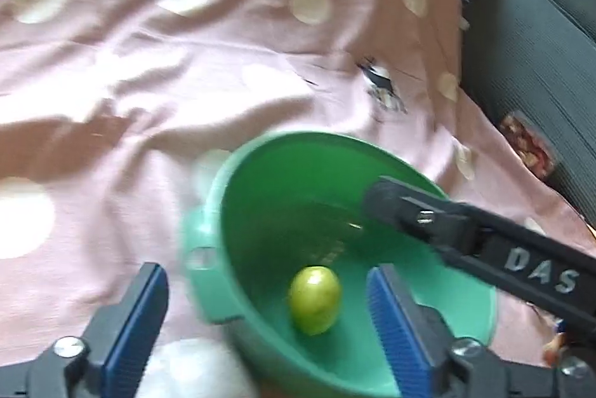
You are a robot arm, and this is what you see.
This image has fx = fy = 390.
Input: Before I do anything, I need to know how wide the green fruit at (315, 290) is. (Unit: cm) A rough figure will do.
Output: 3
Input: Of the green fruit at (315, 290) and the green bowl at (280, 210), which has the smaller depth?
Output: green fruit
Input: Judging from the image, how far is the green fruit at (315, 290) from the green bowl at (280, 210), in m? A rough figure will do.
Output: 0.08
